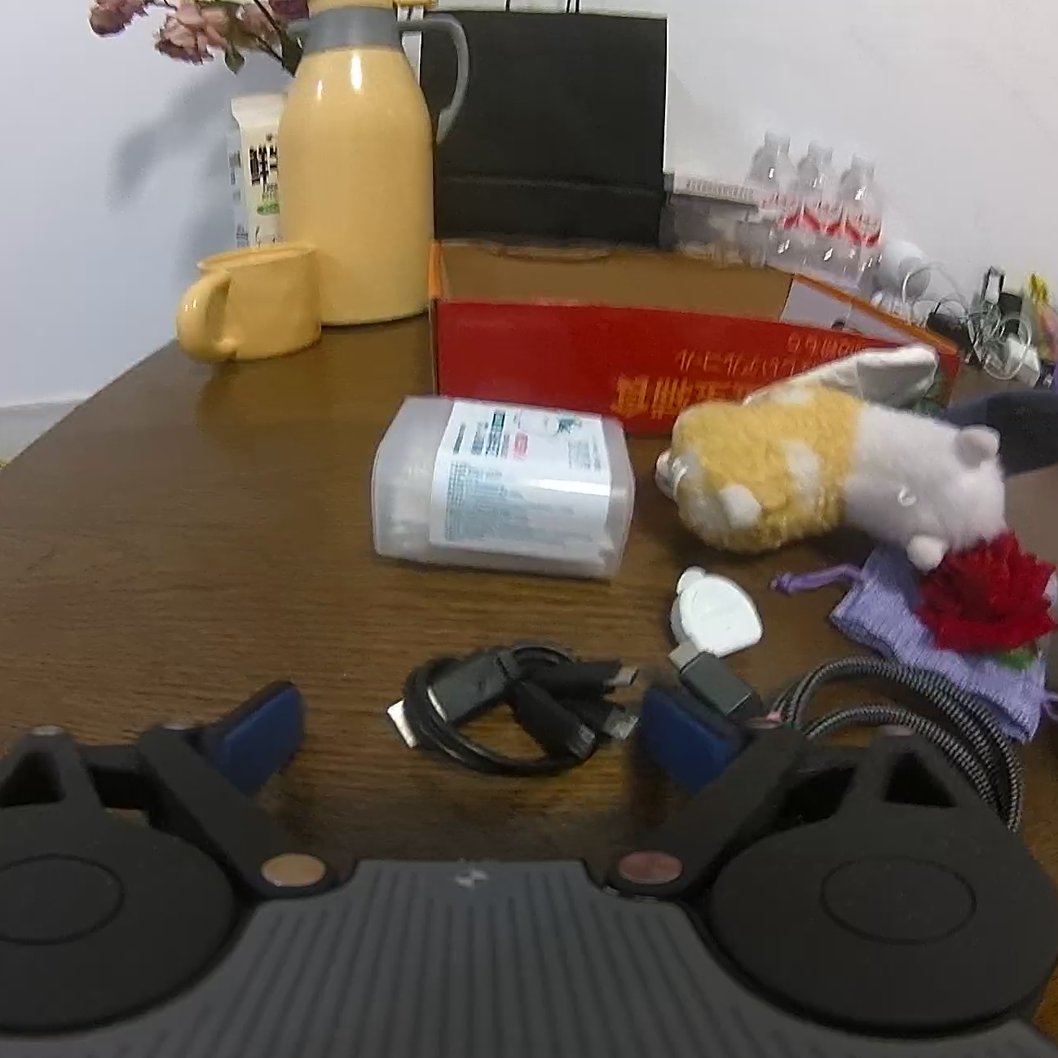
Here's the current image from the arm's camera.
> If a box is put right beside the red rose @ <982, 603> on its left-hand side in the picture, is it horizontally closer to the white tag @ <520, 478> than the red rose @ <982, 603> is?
Yes
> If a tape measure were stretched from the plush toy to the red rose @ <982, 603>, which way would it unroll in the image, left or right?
Right
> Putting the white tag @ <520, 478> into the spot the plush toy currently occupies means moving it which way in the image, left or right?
Right
